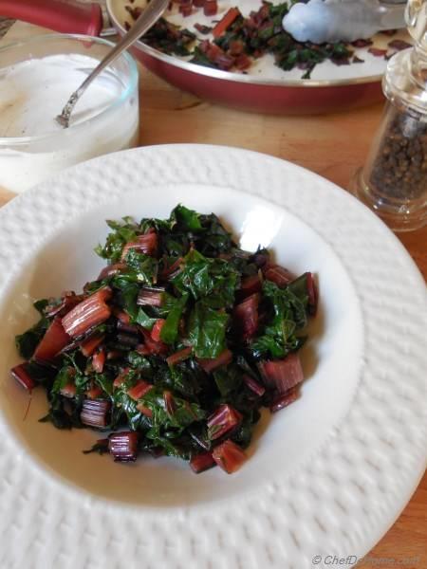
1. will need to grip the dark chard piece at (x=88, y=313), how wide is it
approximately 0.5 inches
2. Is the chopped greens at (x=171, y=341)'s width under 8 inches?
yes
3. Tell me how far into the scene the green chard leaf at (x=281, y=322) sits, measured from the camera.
approximately 14.0 inches
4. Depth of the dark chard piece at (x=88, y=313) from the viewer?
approximately 13.9 inches
